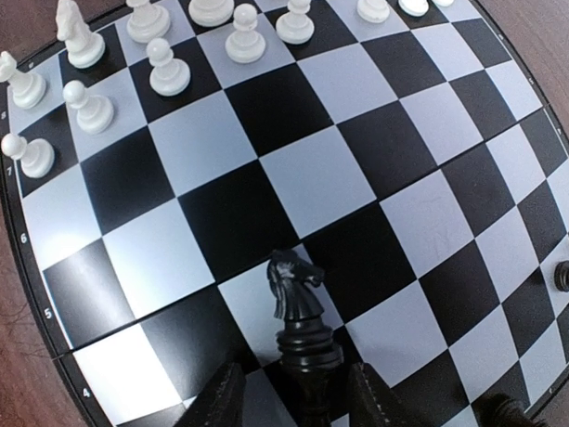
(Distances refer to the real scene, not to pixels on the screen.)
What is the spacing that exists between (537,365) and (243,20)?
195mm

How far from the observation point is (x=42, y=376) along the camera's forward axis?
10.1 centimetres

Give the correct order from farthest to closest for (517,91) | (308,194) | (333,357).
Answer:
(517,91) > (308,194) > (333,357)

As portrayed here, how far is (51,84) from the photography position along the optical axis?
0.352ft

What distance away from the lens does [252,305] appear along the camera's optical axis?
100 millimetres

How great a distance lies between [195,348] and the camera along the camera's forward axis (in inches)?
3.80

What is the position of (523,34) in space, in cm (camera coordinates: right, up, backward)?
(17.9, 13.4, -16.1)

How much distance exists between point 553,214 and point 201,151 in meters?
0.166

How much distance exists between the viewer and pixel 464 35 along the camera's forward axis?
0.429 feet

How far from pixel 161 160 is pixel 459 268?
119 mm

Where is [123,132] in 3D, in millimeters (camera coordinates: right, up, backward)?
(-61, 31, -107)

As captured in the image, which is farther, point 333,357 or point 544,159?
point 544,159

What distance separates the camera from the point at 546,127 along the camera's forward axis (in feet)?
0.416

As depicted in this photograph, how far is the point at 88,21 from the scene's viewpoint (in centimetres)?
11.3

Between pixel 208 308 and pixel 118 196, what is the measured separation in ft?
0.168

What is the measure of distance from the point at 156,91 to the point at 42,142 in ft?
0.169

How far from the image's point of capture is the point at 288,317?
0.288ft

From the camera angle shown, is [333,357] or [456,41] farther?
[456,41]

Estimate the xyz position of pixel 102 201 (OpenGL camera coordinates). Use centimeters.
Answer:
(-6.6, 0.4, -10.2)

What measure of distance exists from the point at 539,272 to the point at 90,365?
193 mm

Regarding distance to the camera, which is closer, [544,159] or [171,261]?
[171,261]

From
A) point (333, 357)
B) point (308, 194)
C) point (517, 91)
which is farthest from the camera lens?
point (517, 91)

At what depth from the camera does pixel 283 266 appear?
0.300ft
